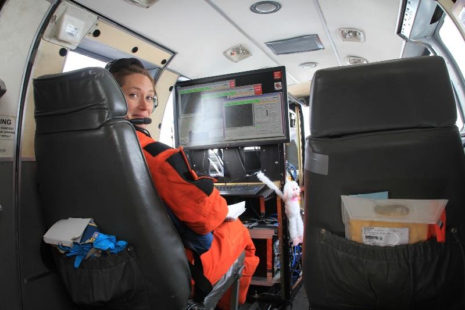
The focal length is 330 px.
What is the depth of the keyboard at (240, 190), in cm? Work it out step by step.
Edges: (216, 187), (264, 187)
Actual span ≈ 37.4 cm
Apparent span = 264 − 216 = 48 px
Distance = focal length × actual span ÷ apparent span = 330 × 37.4 ÷ 48 = 257.1 cm
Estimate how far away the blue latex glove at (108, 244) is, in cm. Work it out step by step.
Edges: (94, 239), (126, 247)
Actual span ≈ 13.4 cm
Apparent span = √((126 − 94)² + (247 − 239)²) = 33 px
Distance = focal length × actual span ÷ apparent span = 330 × 13.4 ÷ 33 = 134.0 cm
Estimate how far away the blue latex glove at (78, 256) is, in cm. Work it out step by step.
Edges: (57, 247), (93, 247)
Actual span ≈ 14.9 cm
Apparent span = 93 − 57 = 36 px
Distance = focal length × actual span ÷ apparent span = 330 × 14.9 ÷ 36 = 136.6 cm
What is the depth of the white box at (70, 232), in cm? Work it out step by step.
Edges: (43, 239), (92, 219)
Actual span ≈ 22.2 cm
Apparent span = √((92 − 43)² + (239 − 219)²) = 53 px
Distance = focal length × actual span ÷ apparent span = 330 × 22.2 ÷ 53 = 138.2 cm
